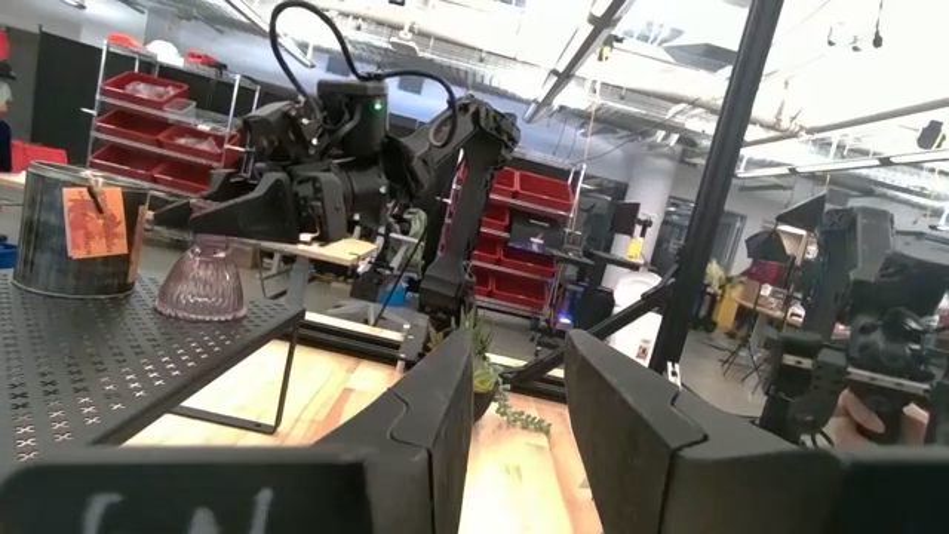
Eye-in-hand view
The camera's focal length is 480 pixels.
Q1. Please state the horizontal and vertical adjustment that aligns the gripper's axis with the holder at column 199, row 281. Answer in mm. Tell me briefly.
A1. Shift 239 mm to the left and 84 mm down.

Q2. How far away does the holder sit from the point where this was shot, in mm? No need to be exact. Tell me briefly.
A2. About 390 mm from the camera.

